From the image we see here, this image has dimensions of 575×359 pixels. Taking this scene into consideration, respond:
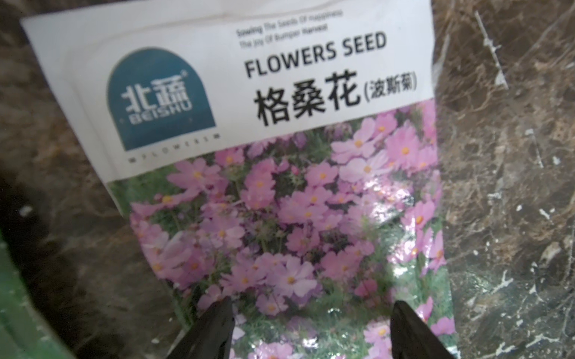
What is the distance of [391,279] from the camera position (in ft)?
0.33

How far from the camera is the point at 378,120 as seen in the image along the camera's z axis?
83 mm

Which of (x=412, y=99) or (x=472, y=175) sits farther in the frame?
(x=472, y=175)

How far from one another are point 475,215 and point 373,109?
0.259 ft

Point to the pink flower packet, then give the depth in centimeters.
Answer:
[282,182], 8.5 centimeters

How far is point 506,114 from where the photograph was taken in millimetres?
103

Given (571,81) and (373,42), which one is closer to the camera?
(373,42)

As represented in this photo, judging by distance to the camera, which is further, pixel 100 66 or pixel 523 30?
pixel 523 30

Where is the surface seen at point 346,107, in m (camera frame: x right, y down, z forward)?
(0.019, -0.022, 0.080)

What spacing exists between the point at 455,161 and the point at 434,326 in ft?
0.25

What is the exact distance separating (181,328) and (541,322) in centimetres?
20.8

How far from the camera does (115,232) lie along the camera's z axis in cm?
8.6

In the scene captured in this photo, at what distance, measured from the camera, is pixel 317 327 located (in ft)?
0.33

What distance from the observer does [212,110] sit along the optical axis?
7.6 cm

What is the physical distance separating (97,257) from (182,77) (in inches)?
2.40

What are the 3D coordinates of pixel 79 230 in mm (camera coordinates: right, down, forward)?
(-64, 15, 84)

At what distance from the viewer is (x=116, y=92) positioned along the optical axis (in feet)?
0.24

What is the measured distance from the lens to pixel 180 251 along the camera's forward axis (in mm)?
89
